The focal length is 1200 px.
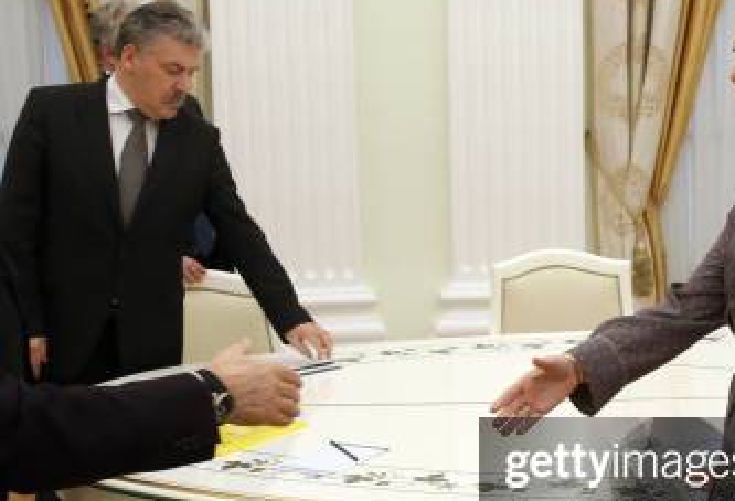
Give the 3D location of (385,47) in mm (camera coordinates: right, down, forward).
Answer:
(67, -777, 4672)

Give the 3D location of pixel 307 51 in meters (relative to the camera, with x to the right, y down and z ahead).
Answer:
(-0.22, -0.74, 4.56)

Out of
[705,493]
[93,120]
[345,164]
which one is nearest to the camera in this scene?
[705,493]

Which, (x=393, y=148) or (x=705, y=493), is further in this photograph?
(x=393, y=148)

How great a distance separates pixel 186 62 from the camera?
2.78m

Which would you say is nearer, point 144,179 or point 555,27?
point 144,179

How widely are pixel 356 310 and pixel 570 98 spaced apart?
3.81 feet

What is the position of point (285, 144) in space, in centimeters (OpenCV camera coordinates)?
(-31, -40, 457)

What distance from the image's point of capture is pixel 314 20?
4.56 metres

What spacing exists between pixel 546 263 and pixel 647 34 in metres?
1.61

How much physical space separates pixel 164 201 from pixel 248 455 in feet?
3.02

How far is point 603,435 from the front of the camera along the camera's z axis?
88.4 inches

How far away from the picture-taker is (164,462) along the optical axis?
1356 mm

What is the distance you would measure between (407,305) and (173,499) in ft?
9.40

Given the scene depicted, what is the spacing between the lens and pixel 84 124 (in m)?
2.83

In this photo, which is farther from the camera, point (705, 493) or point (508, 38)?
point (508, 38)

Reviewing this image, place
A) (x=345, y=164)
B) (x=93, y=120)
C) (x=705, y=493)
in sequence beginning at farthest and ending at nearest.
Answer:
(x=345, y=164)
(x=93, y=120)
(x=705, y=493)

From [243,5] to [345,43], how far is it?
400 millimetres

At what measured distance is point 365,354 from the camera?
10.2 feet

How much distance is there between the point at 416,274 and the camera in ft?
15.6

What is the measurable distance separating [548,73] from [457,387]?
2286mm

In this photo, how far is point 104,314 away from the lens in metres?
2.81

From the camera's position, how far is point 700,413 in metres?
2.35
